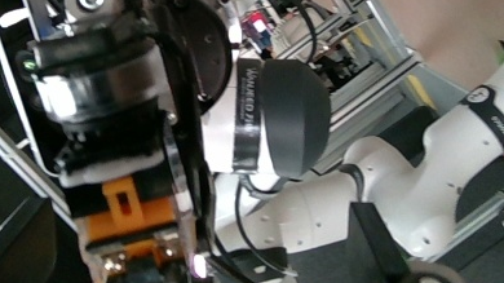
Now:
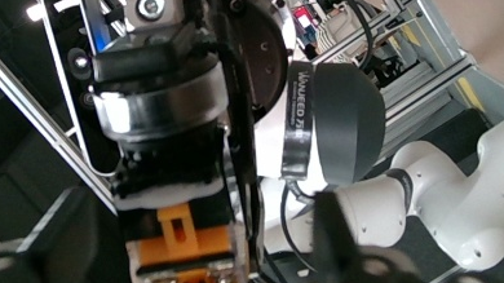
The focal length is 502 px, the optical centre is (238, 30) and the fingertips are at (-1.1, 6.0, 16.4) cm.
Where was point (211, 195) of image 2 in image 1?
[153, 167]
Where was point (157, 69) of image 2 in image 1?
[96, 52]
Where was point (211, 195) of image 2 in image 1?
[153, 167]
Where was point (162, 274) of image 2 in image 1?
[110, 248]
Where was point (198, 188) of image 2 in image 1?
[140, 161]
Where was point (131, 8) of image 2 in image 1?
[71, 0]
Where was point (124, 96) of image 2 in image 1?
[65, 78]
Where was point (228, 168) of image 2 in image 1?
[167, 139]
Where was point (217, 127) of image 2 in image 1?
[158, 107]
